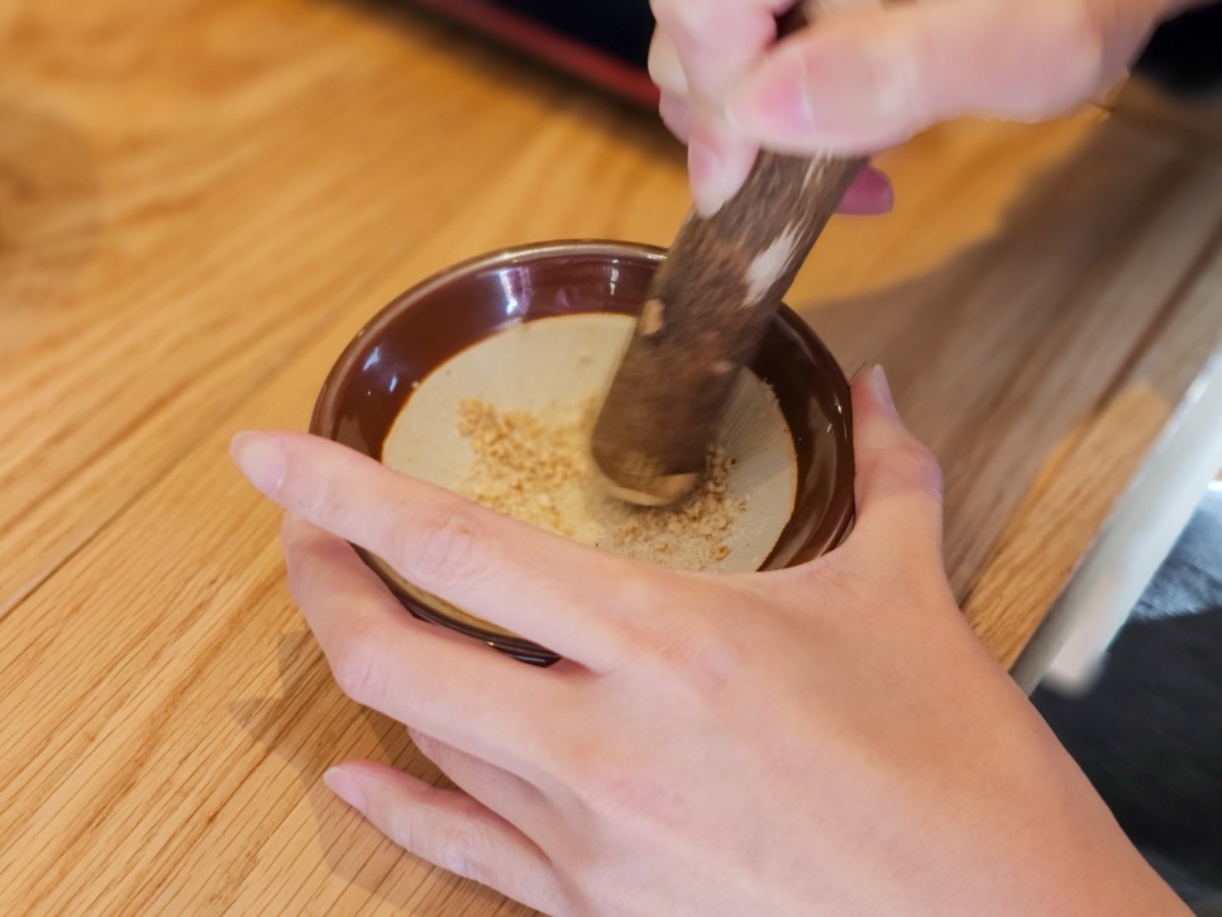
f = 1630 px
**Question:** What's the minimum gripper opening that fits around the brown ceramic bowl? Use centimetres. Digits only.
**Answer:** 10.2

